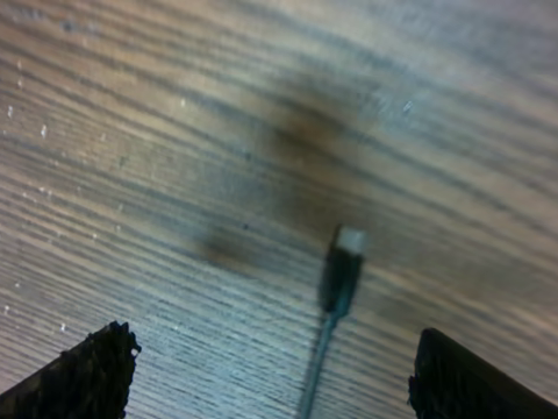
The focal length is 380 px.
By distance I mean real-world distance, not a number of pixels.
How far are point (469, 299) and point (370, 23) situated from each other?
91mm

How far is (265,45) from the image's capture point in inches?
4.44

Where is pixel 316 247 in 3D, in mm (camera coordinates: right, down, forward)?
(12, 12, 123)

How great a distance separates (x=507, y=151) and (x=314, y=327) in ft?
0.269

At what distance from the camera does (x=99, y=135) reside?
12.3 cm

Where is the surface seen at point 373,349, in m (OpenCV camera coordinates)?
(0.032, 0.047, 0.128)

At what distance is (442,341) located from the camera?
0.274 feet

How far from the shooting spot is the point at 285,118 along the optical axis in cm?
11.6

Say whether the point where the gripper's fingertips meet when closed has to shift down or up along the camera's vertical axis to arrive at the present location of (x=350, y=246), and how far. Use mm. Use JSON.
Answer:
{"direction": "up", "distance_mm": 23}

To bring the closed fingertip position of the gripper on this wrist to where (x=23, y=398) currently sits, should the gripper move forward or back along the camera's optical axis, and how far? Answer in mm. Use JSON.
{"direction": "back", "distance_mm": 36}

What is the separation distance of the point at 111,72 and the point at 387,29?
0.281 ft

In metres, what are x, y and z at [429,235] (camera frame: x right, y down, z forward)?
(0.048, 0.008, 0.119)

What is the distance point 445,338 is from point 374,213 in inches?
1.77

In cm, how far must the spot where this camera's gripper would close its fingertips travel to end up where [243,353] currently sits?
4.2

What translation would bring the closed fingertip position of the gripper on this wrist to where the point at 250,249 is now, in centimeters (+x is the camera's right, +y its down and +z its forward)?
(-0.9, -2.1, 3.0)

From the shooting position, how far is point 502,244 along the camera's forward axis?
0.117m

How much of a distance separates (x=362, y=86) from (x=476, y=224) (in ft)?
0.181

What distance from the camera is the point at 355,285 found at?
0.407 ft

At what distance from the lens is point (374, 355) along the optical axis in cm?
12.8

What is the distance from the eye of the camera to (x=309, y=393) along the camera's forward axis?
0.133 metres

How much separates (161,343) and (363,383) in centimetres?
7.2

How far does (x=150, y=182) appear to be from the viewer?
12.4cm
